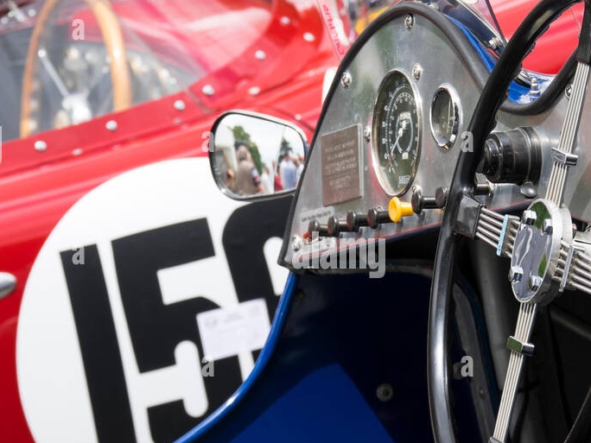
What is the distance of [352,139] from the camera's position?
7.04 ft

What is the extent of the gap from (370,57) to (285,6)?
51.2 inches

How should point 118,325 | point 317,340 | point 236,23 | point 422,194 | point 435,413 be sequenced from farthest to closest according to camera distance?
point 236,23 > point 118,325 > point 317,340 > point 422,194 > point 435,413

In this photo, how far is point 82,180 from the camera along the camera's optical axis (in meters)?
2.88

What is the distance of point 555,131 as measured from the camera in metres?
1.65

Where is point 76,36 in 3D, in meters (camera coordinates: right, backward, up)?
(-0.61, -3.23, 0.51)

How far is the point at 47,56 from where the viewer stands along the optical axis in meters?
3.22

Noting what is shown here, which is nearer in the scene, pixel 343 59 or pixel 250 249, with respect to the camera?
pixel 343 59

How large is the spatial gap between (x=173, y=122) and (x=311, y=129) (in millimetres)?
363

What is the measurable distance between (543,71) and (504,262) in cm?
132

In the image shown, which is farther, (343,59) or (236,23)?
(236,23)

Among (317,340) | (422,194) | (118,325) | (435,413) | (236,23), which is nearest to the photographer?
(435,413)

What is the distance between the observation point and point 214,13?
3326 millimetres

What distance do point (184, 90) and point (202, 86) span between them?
53mm

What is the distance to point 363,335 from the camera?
7.55 ft

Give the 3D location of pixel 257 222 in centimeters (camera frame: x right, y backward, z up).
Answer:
(-9, -279, 0)

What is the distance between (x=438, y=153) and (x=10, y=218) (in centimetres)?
129

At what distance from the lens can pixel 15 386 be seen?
270 cm

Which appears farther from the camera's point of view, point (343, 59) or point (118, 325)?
point (118, 325)

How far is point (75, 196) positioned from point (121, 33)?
0.57 meters

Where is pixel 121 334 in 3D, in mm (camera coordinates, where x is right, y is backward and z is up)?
(-415, -2723, -270)

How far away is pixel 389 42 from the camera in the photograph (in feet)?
6.76

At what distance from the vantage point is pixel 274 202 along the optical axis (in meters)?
2.80
